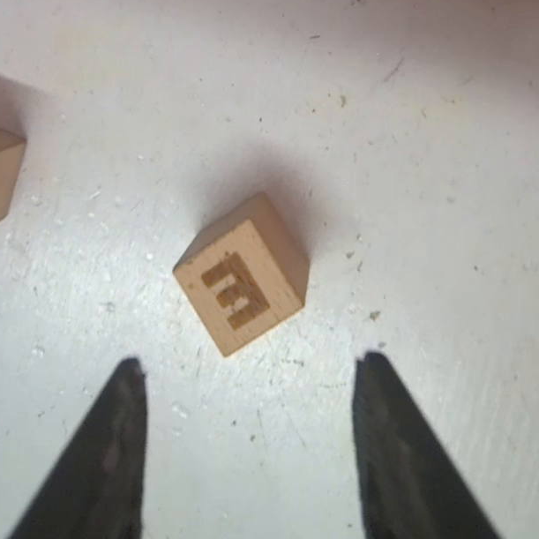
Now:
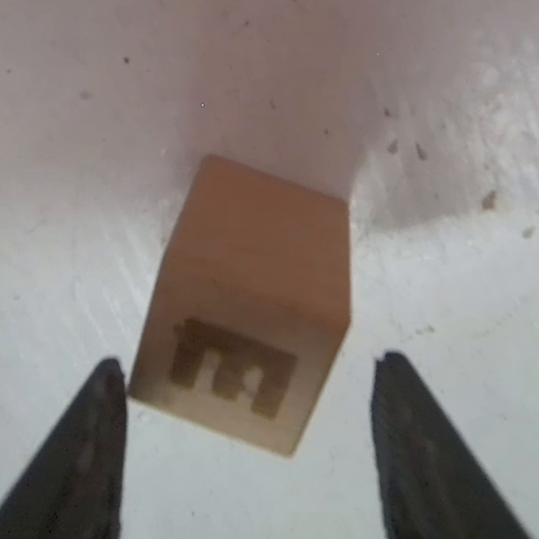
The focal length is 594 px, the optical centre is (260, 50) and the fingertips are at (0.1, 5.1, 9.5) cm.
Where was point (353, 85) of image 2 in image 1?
[352, 212]
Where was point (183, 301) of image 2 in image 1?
[237, 243]
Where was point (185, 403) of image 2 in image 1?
[198, 293]
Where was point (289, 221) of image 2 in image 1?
[286, 251]
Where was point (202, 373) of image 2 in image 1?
[219, 283]
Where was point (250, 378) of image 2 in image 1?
[239, 302]
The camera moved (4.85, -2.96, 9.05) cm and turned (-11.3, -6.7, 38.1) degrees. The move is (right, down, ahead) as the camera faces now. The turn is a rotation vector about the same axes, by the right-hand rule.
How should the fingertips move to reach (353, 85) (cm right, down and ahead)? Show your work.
In image 1: (352, 212)
Lens distortion: small, but non-square pixels can throw off triangulation
Depth by eye ~ 10.8 cm
Right of the camera = (x - centre x) * depth / focal length = (353 - 260) * 10.8 / 594 = 1.7 cm
Down from the camera = (y - centre y) * depth / focal length = (85 - 50) * 10.8 / 594 = 0.6 cm
Offset = (right, down, depth) - fingertips = (1.7, 0.6, 10.8) - (0.1, 5.1, 9.5) = (1.6, -4.5, 1.3) cm
Between the fingers? no
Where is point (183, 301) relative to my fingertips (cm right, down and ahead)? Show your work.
In image 1: (237, 243)
Lens distortion: small
Corrected for the turn = (237, 243) rotated by (11.3, 6.7, -38.1) degrees = (385, 81)
Parallax in y = 81 - 301 = -220 px
Pixels from centre = 81 - 50 = 31 px
Depth = (focal length * move down - pixels from centre * move ahead) / parallax = (594 * (-2.96) - 31 * 9.05) / (-220) = (-1758.24 - 280.55) / (-220) = -2038.79 / (-220) = 9.3 cm
Right of the camera ~ -1.2 cm
Down from the camera ~ 3.6 cm
Offset = (right, down, depth) - fingertips = (-1.2, 3.6, 9.3) - (0.1, 5.1, 9.5) = (-1.3, -1.5, -0.2) cm
Between the fingers? maybe
